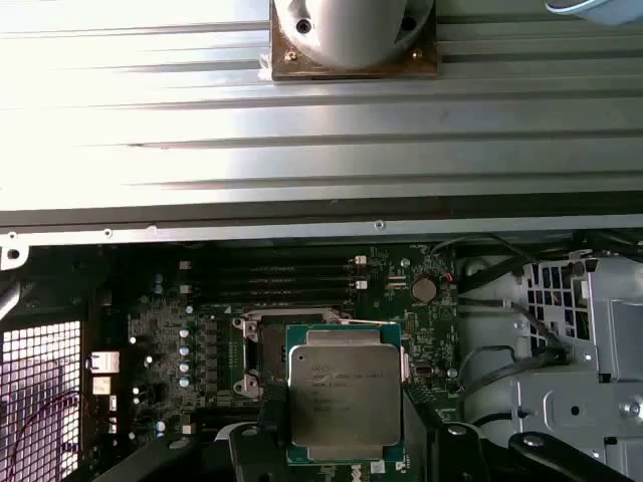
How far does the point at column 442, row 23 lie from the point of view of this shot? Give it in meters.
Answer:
Roughly 0.375 m from the viewpoint.
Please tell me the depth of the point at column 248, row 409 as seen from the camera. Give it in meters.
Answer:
Close to 0.335 m.
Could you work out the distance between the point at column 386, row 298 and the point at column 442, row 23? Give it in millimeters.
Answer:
Roughly 266 mm.
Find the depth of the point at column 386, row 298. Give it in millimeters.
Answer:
It's roughly 343 mm from the lens.
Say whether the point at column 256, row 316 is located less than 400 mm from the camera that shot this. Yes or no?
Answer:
yes
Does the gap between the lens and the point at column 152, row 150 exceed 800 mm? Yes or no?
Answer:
no
